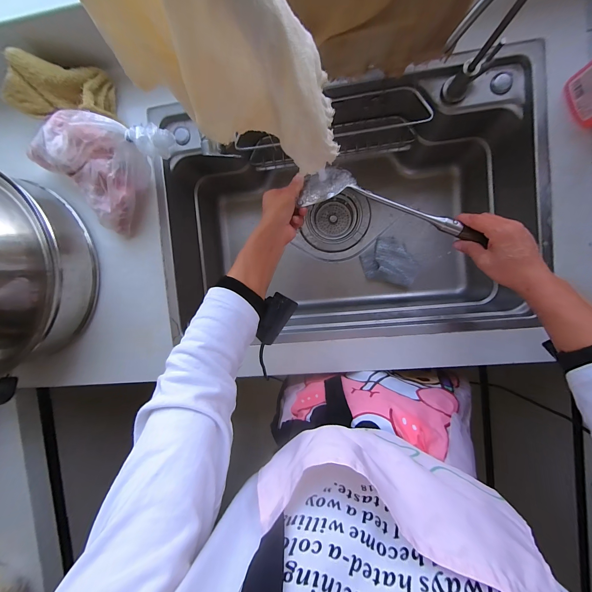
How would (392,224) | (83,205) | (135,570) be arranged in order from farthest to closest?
1. (392,224)
2. (83,205)
3. (135,570)

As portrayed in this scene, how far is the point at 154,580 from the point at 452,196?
78.3 cm

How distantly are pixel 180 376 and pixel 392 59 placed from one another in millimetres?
520

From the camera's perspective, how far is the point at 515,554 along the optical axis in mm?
171

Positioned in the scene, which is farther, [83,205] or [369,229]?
[369,229]

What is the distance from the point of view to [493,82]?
447 millimetres

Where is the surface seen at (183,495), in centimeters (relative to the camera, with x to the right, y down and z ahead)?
(-8.2, 14.6, 19.4)

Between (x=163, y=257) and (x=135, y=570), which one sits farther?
(x=163, y=257)

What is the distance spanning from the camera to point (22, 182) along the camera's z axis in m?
0.494

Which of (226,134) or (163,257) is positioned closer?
(226,134)

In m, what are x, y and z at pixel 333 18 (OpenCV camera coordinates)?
(0.049, -0.358, 0.342)

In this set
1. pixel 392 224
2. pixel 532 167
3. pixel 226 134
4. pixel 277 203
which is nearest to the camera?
pixel 226 134

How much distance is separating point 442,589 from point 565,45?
2.352 feet

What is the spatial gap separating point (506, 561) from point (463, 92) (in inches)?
23.67

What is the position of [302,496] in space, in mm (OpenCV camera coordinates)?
(5, 161, 212)

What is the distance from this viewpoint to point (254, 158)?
574 millimetres

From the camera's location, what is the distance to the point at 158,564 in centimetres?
16.2

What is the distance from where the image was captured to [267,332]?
1.165ft

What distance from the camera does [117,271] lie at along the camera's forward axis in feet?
1.719

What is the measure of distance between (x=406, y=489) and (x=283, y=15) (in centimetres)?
34.6

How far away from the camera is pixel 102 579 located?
15.8 cm

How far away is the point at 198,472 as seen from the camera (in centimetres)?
20.9

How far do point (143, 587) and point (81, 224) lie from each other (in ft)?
1.878
